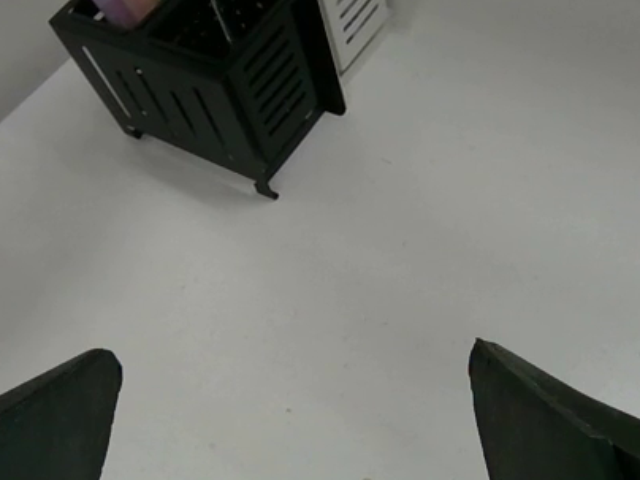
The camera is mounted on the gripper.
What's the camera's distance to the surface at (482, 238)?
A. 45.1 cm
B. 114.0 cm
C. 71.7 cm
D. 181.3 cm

A. 45.1 cm

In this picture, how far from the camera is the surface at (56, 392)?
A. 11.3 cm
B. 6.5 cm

A. 11.3 cm

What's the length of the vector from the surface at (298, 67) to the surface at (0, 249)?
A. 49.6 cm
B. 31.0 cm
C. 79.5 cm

B. 31.0 cm

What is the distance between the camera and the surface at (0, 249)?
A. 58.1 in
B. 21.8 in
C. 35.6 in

B. 21.8 in

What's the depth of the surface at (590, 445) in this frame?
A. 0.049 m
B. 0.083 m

B. 0.083 m

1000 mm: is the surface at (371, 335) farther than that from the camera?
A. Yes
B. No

B. No

